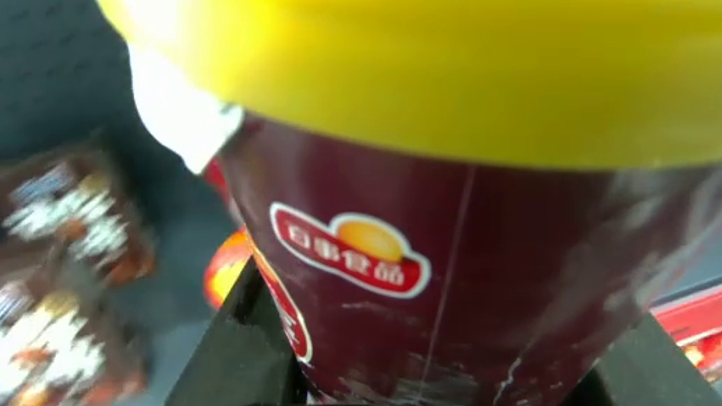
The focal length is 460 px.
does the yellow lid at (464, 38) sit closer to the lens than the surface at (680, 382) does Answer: Yes.
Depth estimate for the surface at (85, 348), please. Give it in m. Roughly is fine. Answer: 0.33 m.
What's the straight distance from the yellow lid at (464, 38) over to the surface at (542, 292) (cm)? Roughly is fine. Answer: 3 cm.
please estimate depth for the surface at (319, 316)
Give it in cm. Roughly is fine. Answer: 6 cm.
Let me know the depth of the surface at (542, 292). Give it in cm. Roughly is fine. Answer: 5 cm.
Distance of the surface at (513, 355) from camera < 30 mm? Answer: No.
